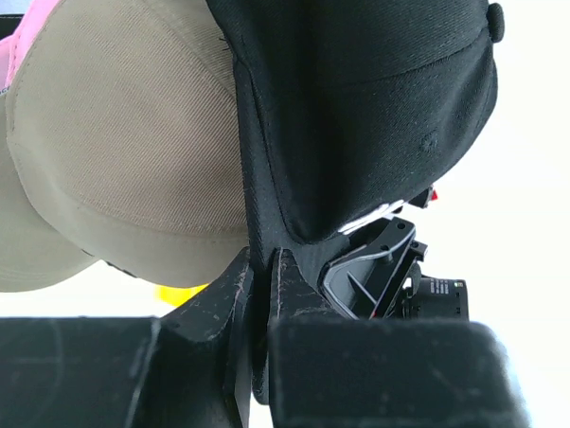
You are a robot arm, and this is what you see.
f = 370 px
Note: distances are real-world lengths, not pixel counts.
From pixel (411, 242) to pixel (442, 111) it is 21 cm.
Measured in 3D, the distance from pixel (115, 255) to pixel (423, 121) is 15 cm.
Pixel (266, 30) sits 12 cm from the camera.
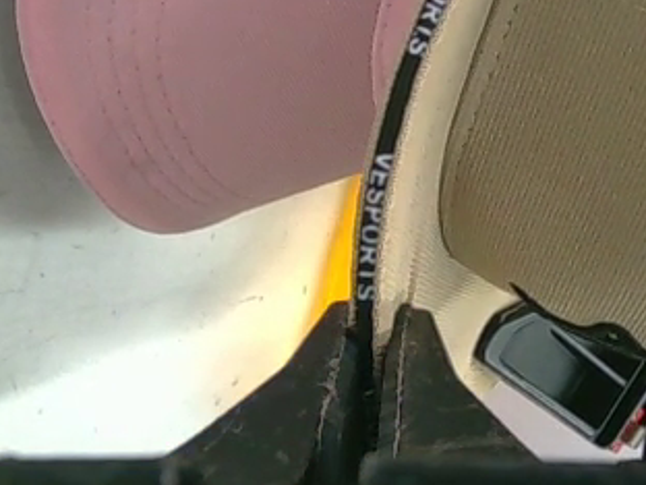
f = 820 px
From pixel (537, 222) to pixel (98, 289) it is 18 cm.
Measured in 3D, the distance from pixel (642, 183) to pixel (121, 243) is 19 cm.
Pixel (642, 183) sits 14 cm from the camera.
